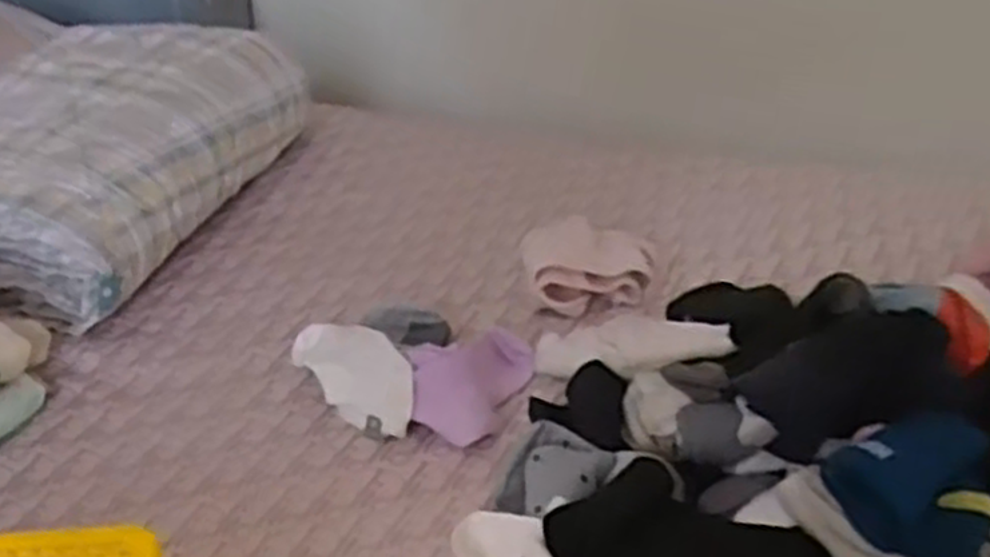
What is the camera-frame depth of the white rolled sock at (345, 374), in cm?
81.7
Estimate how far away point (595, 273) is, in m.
0.892
